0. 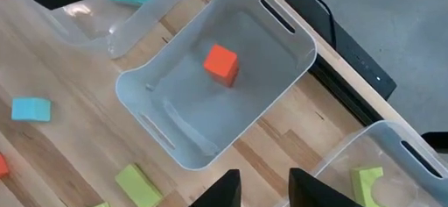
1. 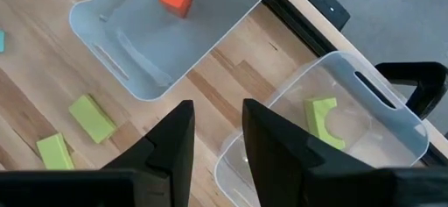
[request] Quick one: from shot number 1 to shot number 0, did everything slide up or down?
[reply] down
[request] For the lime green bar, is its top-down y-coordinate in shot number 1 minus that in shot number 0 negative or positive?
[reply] negative
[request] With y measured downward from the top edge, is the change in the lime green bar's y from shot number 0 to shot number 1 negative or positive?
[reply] negative
